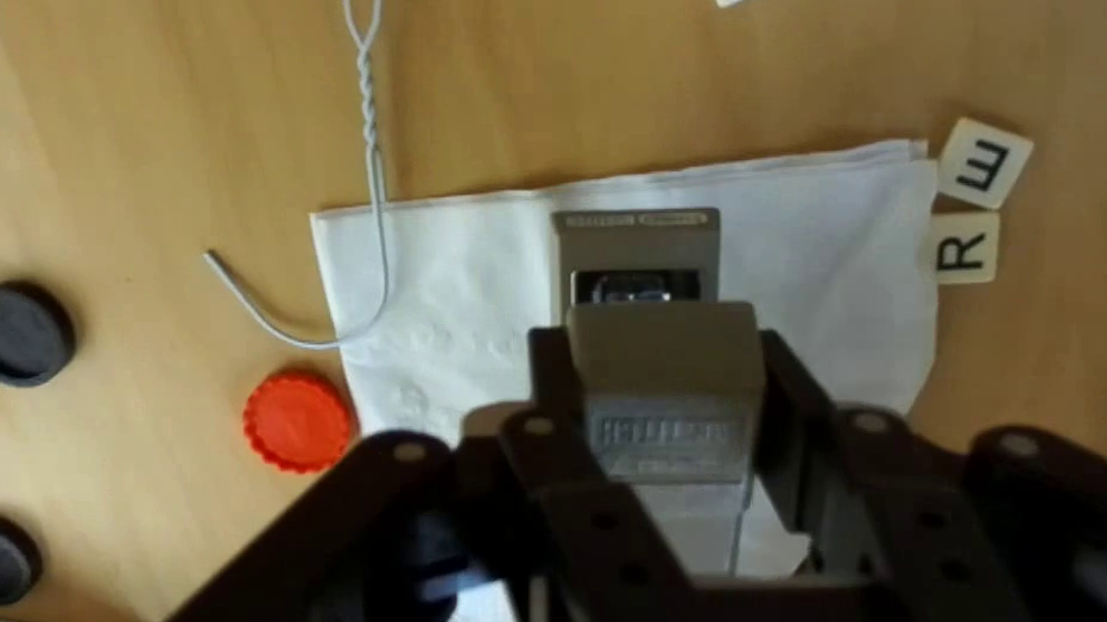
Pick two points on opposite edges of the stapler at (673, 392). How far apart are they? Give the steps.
Real span: about 2.9 cm
Opposite edges: (585, 394), (763, 391)
Span in pixels = sqrt((763 - 585)^2 + (394 - 391)^2) = 178 px
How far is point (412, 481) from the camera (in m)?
0.112
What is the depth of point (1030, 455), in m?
0.115
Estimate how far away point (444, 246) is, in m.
0.239
